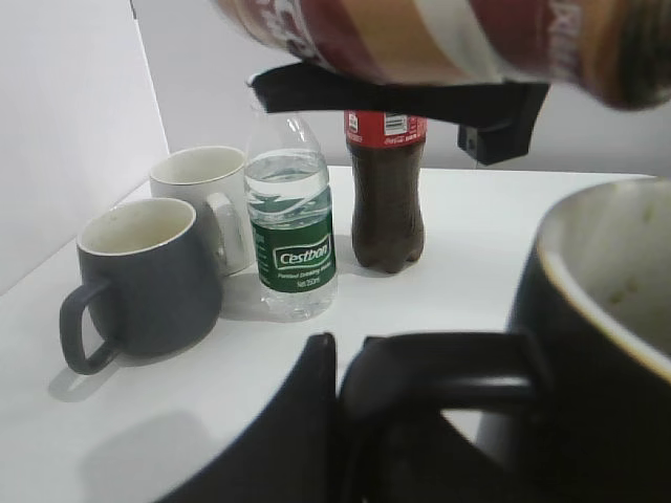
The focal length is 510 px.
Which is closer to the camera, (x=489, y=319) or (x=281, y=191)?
(x=281, y=191)

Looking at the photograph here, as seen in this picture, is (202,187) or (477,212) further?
(477,212)

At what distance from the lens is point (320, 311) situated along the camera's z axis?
388 mm

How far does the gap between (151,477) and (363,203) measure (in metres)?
0.237

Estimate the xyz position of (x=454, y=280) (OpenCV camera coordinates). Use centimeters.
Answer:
(9.6, 3.8, 41.7)

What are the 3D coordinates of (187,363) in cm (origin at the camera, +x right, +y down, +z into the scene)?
(-10.2, 8.9, 35.4)

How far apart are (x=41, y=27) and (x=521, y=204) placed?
48.9 centimetres

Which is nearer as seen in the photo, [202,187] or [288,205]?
[288,205]

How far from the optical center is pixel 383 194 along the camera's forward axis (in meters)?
0.400

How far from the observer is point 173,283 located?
13.38 inches

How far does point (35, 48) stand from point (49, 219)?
0.157m

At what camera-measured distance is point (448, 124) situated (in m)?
0.611

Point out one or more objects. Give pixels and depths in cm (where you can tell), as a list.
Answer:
- water bottle (290, 230)
- cola bottle (386, 188): 39.7 cm
- white mug (203, 194): 40.7 cm
- cup (613, 346)
- dark grey mug (148, 279): 32.9 cm

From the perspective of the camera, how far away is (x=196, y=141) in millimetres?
690

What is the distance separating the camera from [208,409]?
318 millimetres

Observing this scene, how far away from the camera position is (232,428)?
0.998 feet

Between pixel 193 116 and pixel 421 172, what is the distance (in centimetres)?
30.4

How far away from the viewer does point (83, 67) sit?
53.7 cm
